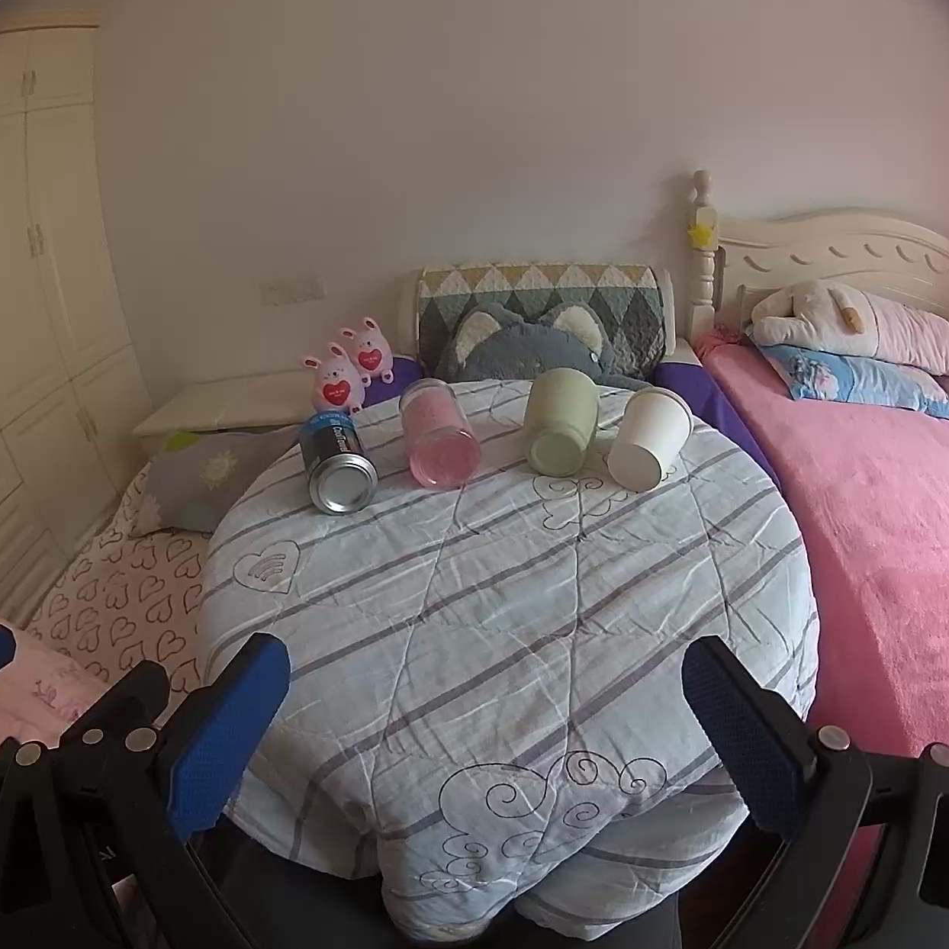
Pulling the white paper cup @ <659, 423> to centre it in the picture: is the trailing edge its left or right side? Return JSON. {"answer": "right"}
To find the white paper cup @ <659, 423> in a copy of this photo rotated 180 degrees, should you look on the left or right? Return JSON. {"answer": "left"}
